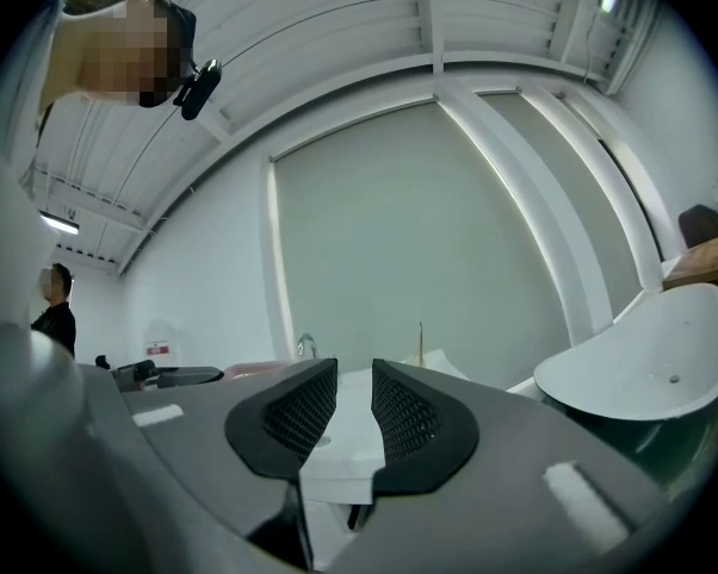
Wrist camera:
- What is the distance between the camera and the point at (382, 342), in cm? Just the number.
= 91.4
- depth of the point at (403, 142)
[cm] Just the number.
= 104.3
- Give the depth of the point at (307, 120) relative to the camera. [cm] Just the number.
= 107.8
